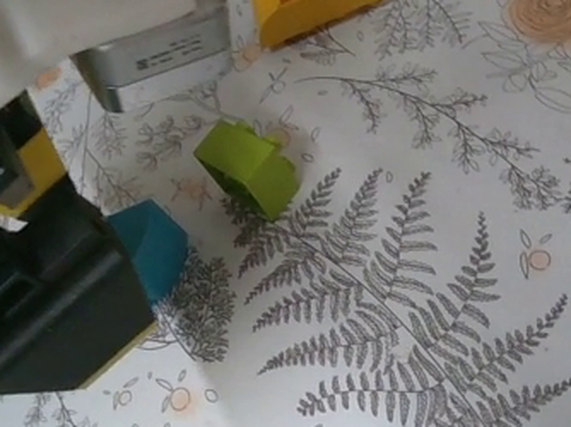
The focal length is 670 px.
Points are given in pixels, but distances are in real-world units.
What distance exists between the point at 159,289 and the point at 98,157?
0.096 metres

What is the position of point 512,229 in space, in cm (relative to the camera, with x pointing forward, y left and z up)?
(24.5, -8.2, -0.6)

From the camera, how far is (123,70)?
0.178m

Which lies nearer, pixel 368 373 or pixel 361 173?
pixel 368 373

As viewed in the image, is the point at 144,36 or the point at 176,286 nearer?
the point at 144,36

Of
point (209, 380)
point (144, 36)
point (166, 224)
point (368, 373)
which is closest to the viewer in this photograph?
point (144, 36)

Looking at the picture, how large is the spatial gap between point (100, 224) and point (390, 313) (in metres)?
0.115

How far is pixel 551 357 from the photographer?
0.715ft

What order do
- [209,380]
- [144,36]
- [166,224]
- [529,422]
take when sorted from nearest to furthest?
[144,36] → [529,422] → [209,380] → [166,224]

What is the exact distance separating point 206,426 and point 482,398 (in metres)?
0.102

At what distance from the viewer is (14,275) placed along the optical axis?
16.8cm

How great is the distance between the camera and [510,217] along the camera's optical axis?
24.7cm

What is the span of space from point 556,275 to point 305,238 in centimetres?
9.6

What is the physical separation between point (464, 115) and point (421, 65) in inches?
1.35

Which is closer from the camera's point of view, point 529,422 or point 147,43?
point 147,43

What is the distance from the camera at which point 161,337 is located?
0.276 meters

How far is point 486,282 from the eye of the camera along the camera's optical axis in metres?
0.238

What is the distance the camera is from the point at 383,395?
0.231 meters

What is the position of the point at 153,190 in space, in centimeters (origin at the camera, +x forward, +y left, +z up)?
(31.7, 6.3, 1.1)

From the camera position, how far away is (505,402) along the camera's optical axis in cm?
21.6

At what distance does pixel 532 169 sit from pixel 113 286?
16.1 cm

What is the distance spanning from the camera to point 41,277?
175 millimetres

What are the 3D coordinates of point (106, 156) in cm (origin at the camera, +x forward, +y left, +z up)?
(34.0, 9.1, 2.9)
